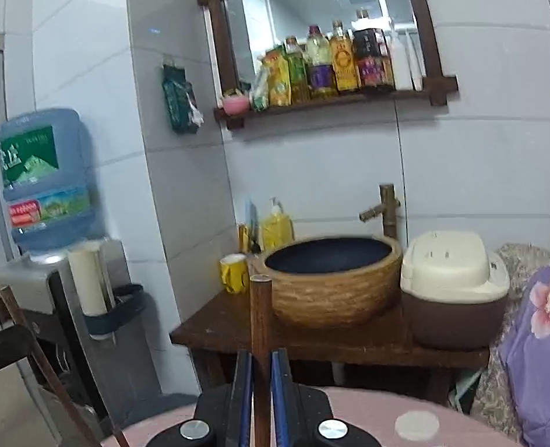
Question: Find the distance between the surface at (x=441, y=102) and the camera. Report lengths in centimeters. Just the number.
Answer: 92.1

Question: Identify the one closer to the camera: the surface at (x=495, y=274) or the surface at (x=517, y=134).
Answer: surface at (x=495, y=274)

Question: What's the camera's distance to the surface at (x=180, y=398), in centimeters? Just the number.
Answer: 97.1

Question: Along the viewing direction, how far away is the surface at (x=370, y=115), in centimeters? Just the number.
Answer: 103.4

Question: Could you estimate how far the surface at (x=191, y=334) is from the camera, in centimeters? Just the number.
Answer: 88.2

